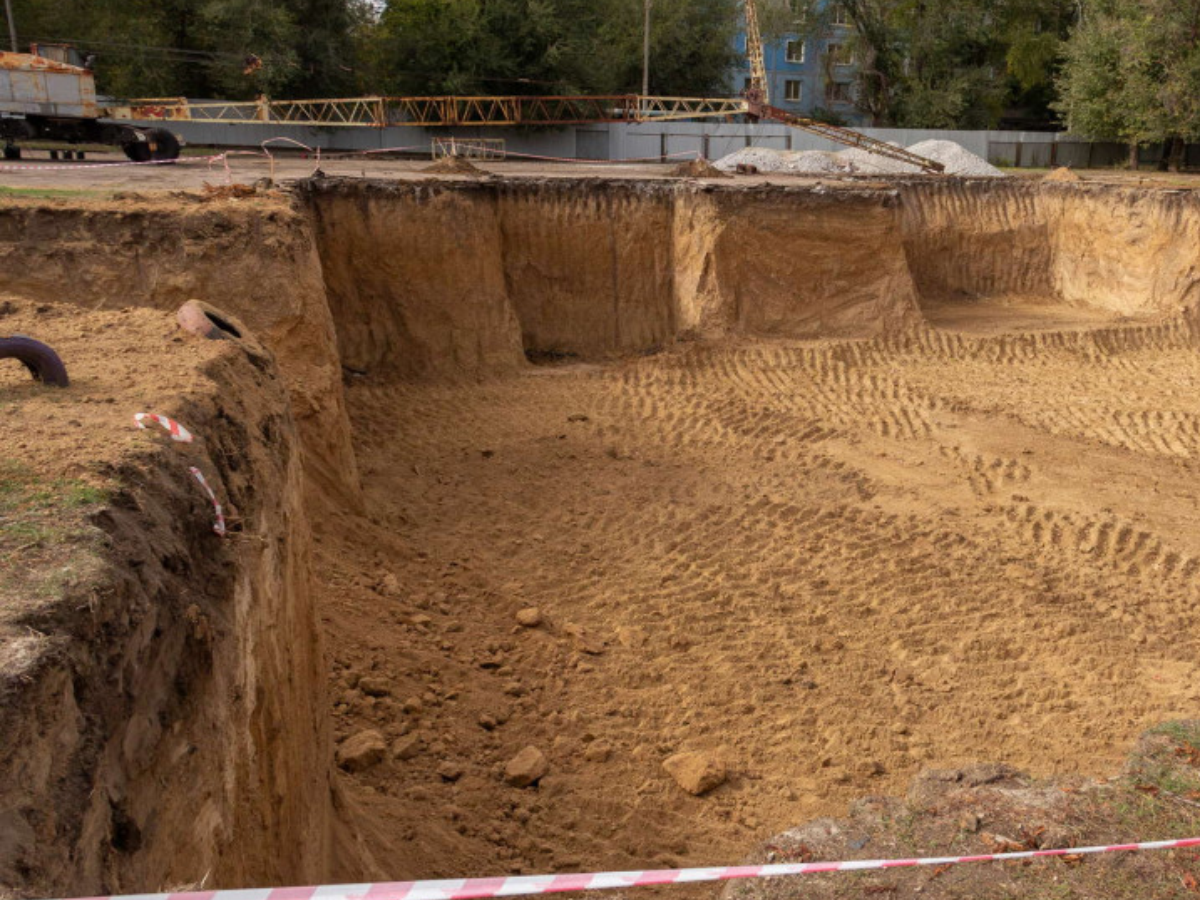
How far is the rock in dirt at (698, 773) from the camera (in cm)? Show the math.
Endpoints: (663, 769), (727, 769)
Real size ~ 37.4 cm
Size in the image = 727 - 663 = 64 px
Focal length ~ 980 px
Depth = focal length * real size / size in the image = 980 * 37.4 / 64 = 572.7 cm
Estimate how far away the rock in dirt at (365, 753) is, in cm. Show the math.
Endpoints: (337, 762), (386, 739)
Real size ~ 30.0 cm
Size in the image = sqrt((386 - 337)**2 + (762 - 739)**2) = 54 px
Depth = focal length * real size / size in the image = 980 * 30.0 / 54 = 544.4 cm
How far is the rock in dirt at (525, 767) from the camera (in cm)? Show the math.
Endpoints: (503, 767), (547, 767)
Real size ~ 25.4 cm
Size in the image = 547 - 503 = 44 px
Depth = focal length * real size / size in the image = 980 * 25.4 / 44 = 565.7 cm
